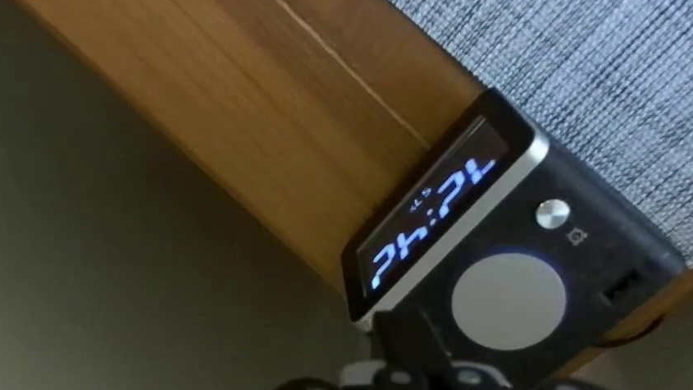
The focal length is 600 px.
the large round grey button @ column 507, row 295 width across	0.039 meters
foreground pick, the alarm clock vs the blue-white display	the alarm clock
